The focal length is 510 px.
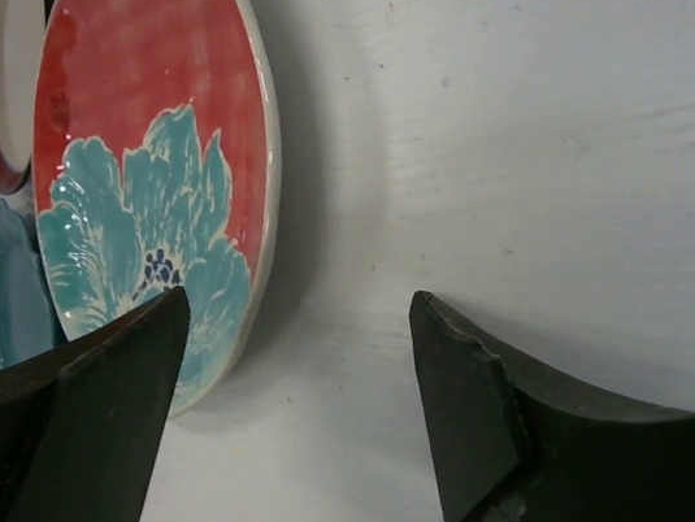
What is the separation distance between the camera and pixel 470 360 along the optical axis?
10.0 centimetres

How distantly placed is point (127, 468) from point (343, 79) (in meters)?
0.124

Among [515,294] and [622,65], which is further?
[515,294]

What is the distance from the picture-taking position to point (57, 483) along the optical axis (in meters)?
0.075

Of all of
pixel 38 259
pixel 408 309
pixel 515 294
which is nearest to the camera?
pixel 515 294

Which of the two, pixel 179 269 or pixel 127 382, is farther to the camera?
pixel 179 269

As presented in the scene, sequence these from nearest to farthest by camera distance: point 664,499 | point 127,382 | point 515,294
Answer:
1. point 664,499
2. point 127,382
3. point 515,294

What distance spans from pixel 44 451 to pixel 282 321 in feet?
0.399

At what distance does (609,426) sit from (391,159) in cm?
10.9

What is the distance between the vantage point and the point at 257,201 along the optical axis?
0.159 metres

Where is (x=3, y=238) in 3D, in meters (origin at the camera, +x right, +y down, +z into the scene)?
(-0.275, -0.018, 0.389)

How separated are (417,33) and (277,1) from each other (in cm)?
6.4

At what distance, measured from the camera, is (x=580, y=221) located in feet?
0.390

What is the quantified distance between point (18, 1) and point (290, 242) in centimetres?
33.3

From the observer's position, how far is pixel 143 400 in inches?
4.44

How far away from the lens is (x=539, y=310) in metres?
0.127

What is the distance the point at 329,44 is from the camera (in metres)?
0.163

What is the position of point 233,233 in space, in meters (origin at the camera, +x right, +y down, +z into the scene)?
(-0.042, -0.010, 0.185)

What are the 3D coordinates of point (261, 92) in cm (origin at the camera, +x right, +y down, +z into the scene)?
(-2.5, -5.0, 14.8)

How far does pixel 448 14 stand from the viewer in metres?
0.135

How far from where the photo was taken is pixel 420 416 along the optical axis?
0.154 metres

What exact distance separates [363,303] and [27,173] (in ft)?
0.927

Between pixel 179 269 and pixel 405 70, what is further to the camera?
pixel 179 269
